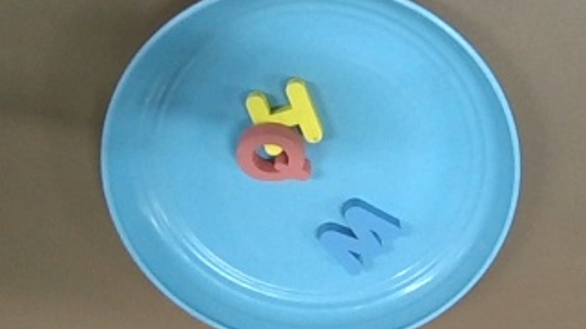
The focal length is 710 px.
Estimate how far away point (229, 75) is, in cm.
33.2
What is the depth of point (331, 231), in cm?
36.3
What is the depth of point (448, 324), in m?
0.404
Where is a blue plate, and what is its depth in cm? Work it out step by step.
Pixel: (417, 154)
Edge pixels: (103, 163), (519, 163)
Size in pixels = 519 - 103 = 416 px
Real size ~ 19.4 cm
Distance from the camera = focal length * real size / size in pixels = 710 * 19.4 / 416 = 33.1 cm
